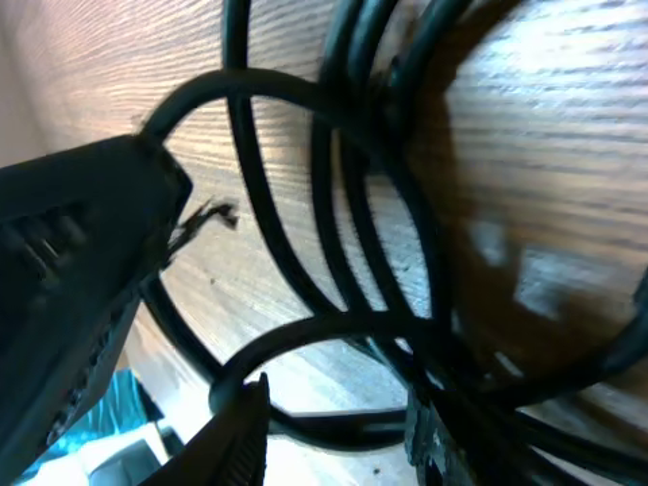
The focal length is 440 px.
Please report the distance between the lens and the point at [85, 101]. Give it in inches. Return JSON. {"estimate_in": 13}
How much is the distance from the point at [593, 103] to the point at [78, 288] in inches? Return JSON. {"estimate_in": 4}
How far from the camera would you say the point at [439, 455] is in inches? Return JSON. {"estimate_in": 3}
I want to know how far the point at [593, 103] is from the camera. Give it in inches. Return JSON. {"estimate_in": 3}
How much distance separates the camera from the point at [578, 242] in inches? Return JSON. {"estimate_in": 3}
Camera distance of the point at [78, 288] in inches? Return JSON. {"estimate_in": 4}
Pick the farther one: the point at [640, 266] or the point at [335, 64]. Return JSON. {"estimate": "point at [335, 64]"}
What's the spatial distance between the point at [335, 64] and the point at [85, 101] in inches? Return JSON. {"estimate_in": 12}
